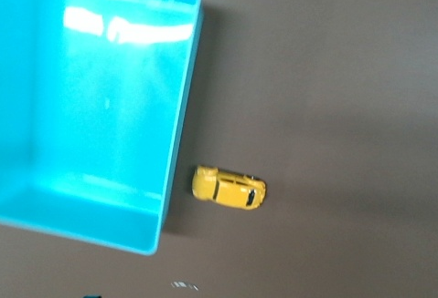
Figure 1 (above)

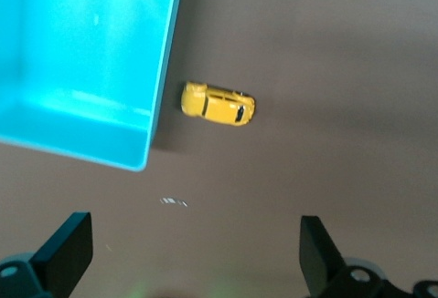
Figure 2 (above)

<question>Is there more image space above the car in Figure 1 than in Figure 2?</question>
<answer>yes</answer>
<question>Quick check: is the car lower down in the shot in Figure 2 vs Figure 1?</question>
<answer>no</answer>
